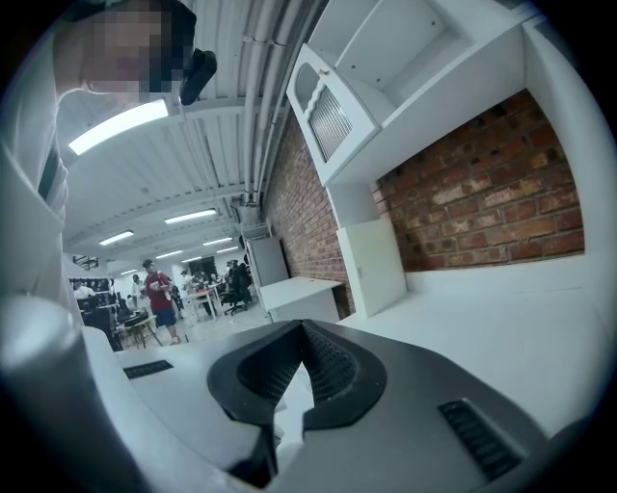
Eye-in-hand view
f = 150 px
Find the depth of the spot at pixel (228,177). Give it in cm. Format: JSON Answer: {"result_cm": 234.3}
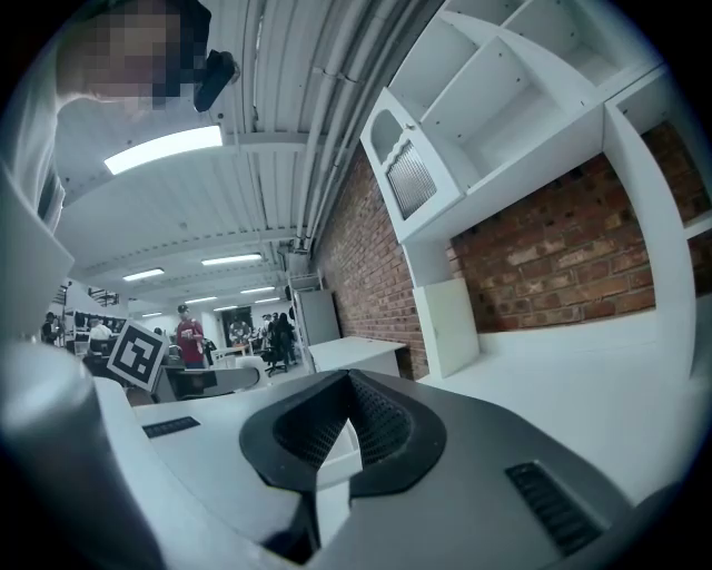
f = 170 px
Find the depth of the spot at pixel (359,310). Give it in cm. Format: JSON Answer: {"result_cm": 179.8}
